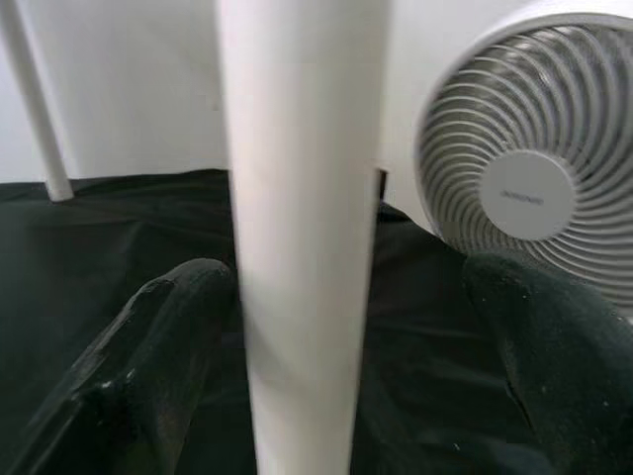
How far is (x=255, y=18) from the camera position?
0.223 ft

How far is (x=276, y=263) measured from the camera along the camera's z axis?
0.279 ft

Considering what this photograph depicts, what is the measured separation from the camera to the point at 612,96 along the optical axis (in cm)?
26.2

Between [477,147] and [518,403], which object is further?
[477,147]

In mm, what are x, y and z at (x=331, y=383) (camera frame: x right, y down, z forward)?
(4, 37, 99)

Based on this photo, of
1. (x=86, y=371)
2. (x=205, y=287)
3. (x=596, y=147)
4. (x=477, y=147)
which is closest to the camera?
(x=86, y=371)

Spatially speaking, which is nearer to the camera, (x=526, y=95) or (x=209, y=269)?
(x=209, y=269)

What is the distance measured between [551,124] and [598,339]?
11.49 inches

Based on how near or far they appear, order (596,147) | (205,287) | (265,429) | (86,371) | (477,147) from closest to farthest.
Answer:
(86,371)
(205,287)
(265,429)
(596,147)
(477,147)

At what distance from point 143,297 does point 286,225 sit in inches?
1.18

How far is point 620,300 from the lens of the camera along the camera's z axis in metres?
0.31

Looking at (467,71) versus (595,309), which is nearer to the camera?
(595,309)

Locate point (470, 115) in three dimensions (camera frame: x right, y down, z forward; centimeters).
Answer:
(13.9, -10.6, 35.9)

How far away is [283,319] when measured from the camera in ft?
0.29

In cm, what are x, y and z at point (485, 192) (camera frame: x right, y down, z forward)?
(15.2, -3.6, 35.9)

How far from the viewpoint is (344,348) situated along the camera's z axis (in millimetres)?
97

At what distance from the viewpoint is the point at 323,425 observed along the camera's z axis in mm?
103

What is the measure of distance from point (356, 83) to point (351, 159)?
0.047ft

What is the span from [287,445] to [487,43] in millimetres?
337

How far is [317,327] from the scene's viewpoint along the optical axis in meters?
0.09

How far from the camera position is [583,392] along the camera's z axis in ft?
0.20

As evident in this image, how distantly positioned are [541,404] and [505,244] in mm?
325

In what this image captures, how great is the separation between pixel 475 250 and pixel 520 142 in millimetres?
114
